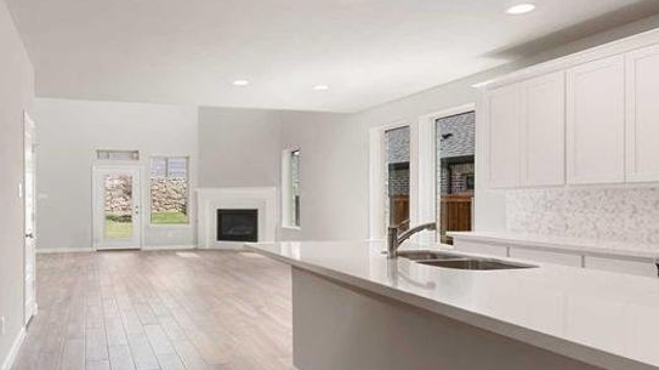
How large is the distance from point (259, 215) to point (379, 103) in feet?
17.6

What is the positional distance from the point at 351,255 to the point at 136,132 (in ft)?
31.8

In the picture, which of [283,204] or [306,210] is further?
[283,204]

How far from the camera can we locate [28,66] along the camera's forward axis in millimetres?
4459

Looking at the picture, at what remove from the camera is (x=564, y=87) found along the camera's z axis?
4630mm

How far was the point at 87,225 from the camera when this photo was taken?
10.9 metres

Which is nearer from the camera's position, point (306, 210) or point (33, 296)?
point (33, 296)

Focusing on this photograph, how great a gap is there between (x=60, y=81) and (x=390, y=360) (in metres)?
4.80

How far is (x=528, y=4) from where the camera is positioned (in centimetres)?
401

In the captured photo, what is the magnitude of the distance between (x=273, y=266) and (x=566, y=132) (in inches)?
223

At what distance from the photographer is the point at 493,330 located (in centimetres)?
150

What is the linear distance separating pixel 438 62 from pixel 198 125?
7.57 metres

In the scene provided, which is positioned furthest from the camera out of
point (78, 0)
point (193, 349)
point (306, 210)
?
point (306, 210)

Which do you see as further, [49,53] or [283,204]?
[283,204]

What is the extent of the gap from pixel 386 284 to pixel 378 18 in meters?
2.65

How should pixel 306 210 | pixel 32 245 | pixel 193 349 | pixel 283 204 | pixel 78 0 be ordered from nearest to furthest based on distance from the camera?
1. pixel 78 0
2. pixel 193 349
3. pixel 32 245
4. pixel 306 210
5. pixel 283 204

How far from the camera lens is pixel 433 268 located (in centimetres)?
246

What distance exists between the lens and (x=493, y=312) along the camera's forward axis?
1.54 m

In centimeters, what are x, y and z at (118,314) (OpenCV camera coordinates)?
(-217, 133, 525)

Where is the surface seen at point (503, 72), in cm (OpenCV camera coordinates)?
(163, -110, 575)

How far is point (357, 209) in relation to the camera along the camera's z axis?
27.6 feet

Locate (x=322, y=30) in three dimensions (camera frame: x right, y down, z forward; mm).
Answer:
(-89, -1207, 4337)

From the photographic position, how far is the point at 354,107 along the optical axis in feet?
26.5
